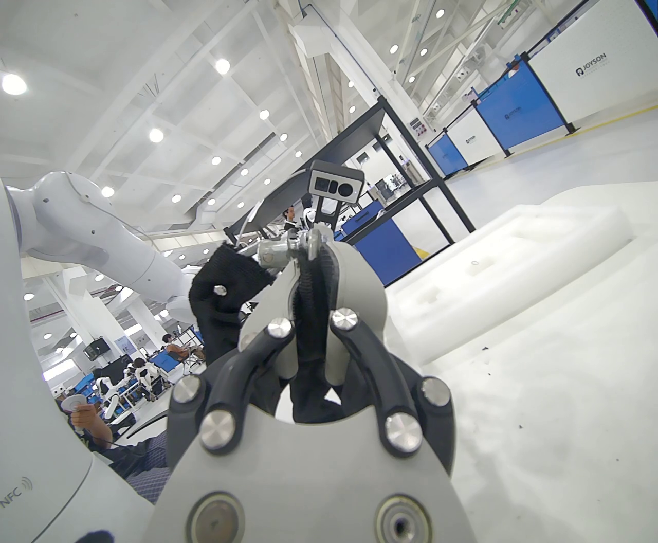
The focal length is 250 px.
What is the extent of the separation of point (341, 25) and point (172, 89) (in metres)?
2.77

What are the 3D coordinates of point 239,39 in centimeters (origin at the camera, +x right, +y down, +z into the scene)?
(-118.1, -351.4, 374.8)

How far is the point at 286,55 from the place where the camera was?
4366 millimetres

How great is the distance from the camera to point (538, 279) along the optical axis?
0.884 ft

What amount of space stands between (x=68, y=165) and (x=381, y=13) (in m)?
5.95

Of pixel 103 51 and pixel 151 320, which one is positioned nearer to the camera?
pixel 103 51

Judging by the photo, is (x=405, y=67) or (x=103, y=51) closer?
(x=103, y=51)

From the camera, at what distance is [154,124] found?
4.11 m

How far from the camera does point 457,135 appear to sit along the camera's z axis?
166.07 inches

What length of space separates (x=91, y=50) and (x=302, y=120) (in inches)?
168.00

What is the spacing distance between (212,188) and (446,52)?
648.0 centimetres

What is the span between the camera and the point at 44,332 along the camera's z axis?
5.01m

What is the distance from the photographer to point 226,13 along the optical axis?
335.5 centimetres

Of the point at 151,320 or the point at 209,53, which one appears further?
the point at 151,320

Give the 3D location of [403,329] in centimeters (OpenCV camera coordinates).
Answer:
(12.2, 9.6, 33.7)

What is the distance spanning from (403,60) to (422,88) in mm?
806

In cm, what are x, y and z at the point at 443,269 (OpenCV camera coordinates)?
(22.3, 1.5, 41.9)

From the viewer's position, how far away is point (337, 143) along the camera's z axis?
84.2 cm

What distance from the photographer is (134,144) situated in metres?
4.18

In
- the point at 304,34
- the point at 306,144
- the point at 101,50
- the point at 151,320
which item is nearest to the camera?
the point at 101,50

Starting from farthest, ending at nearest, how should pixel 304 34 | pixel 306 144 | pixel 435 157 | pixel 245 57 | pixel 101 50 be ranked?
pixel 306 144 → pixel 435 157 → pixel 245 57 → pixel 304 34 → pixel 101 50

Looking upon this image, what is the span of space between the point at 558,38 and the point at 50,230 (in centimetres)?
375.1

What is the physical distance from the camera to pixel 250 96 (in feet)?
15.61
